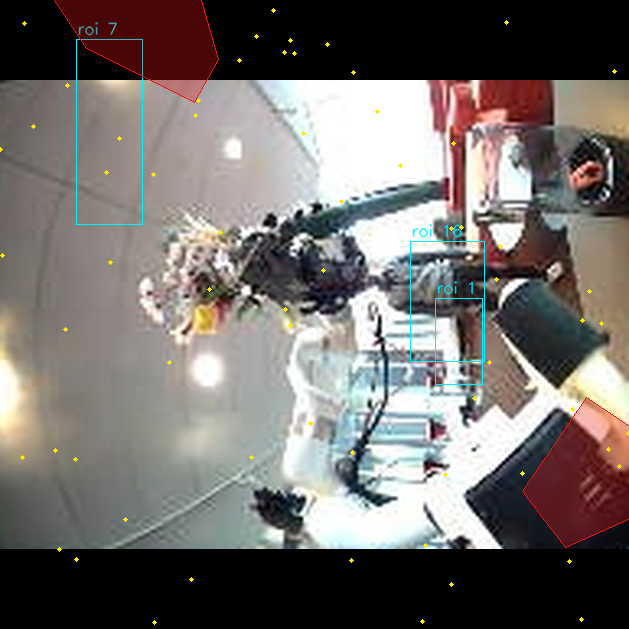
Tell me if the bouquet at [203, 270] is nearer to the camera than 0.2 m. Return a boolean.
False

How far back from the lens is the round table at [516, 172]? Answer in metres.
0.20

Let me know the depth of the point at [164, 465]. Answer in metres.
1.56

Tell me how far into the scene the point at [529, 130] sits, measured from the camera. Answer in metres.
0.16

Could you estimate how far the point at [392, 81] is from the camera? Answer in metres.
3.09

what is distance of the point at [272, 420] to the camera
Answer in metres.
2.87

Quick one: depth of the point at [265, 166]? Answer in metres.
3.00

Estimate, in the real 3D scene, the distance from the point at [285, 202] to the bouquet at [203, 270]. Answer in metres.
3.45

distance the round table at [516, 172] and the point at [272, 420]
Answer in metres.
3.12

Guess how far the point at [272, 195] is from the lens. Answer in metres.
3.14

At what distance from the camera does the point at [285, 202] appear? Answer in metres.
3.44

